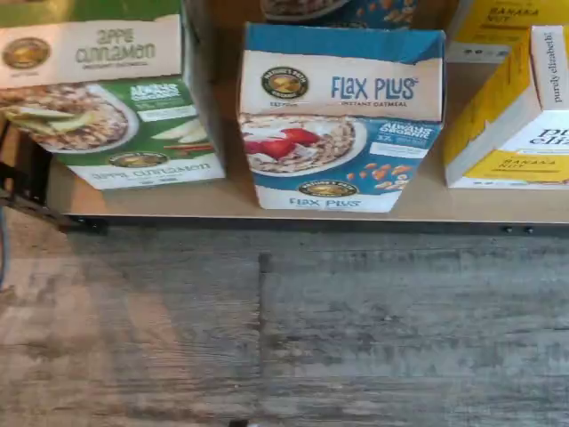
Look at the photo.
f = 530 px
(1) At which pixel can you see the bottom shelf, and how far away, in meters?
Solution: (x=229, y=201), 0.524 metres
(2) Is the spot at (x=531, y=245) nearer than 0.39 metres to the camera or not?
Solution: no
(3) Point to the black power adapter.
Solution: I don't see the black power adapter anywhere in the frame.
